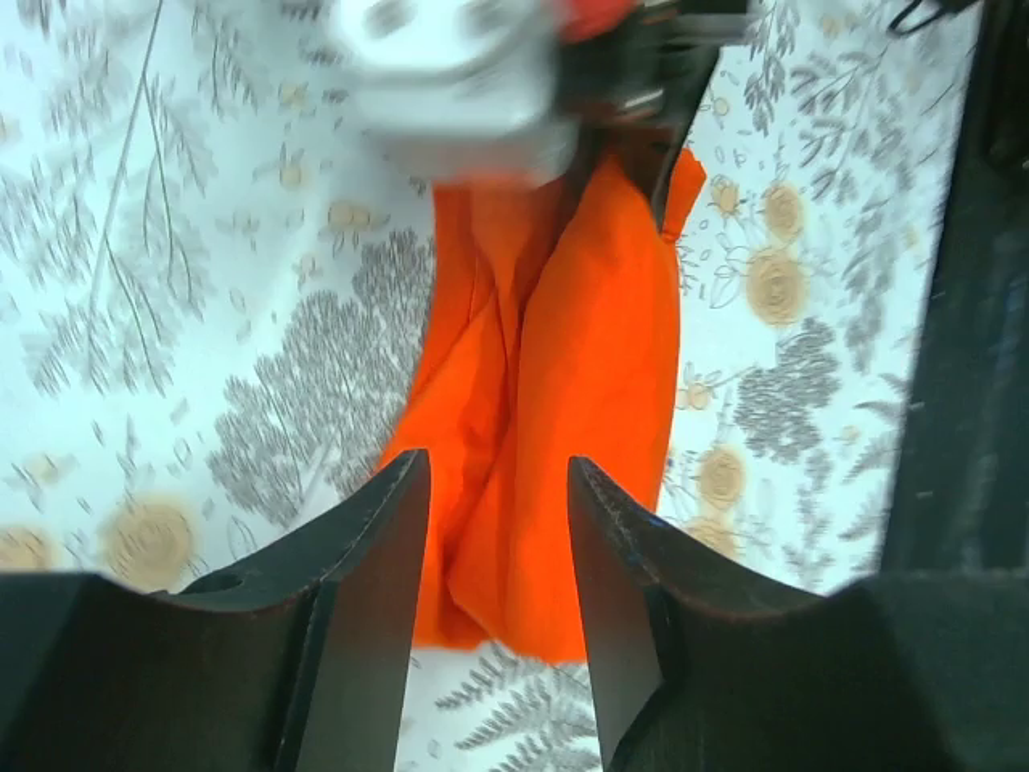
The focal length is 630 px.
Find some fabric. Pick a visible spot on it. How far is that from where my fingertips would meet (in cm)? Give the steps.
Where the fingertips would meet: at (496, 468), depth ≈ 14.9 cm
Fabric: at (552, 353), depth ≈ 23.1 cm
Forward = object depth - fingertip depth = 23.1 - 14.9 = 8.2 cm
Right of the fingertips ≈ 2.0 cm
Down from the fingertips ≈ -3.2 cm
Total distance = √(forward² + right² + down²) = √(8.2² + 2.0² + (-3.2)²) = 9.0 cm
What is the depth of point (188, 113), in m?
0.23
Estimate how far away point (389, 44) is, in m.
0.12
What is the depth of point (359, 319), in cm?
25.3
